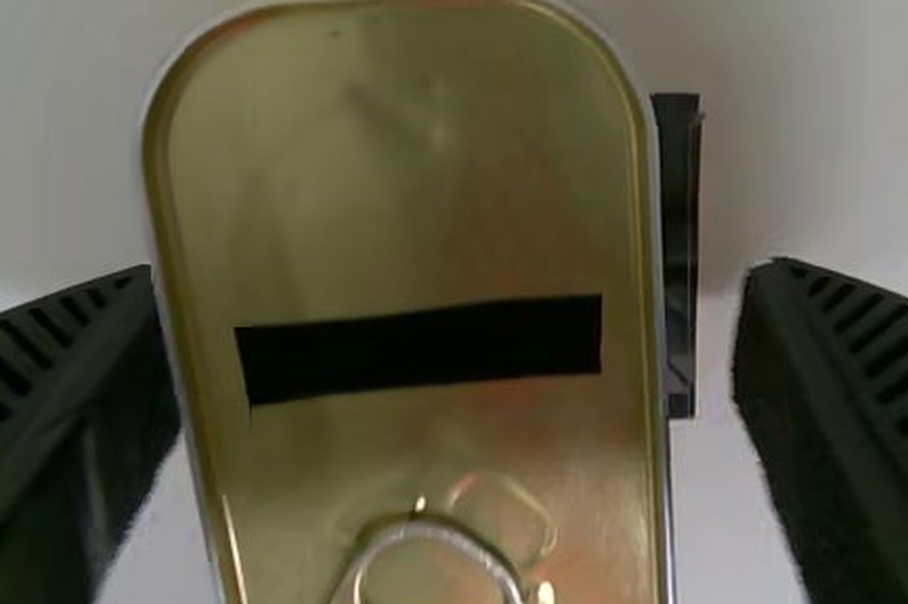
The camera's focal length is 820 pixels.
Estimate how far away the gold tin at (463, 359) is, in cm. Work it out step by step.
Physical size ≈ 5.8 cm
Edge pixels: (175, 369), (666, 353)
Size in pixels = √((666 − 175)² + (369 − 353)²) = 491 px
Depth = focal length × physical size ÷ size in pixels = 820 × 5.8 ÷ 491 = 9.7 cm
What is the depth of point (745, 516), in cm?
15.3
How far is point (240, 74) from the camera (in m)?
0.09
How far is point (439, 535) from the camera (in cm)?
10.0
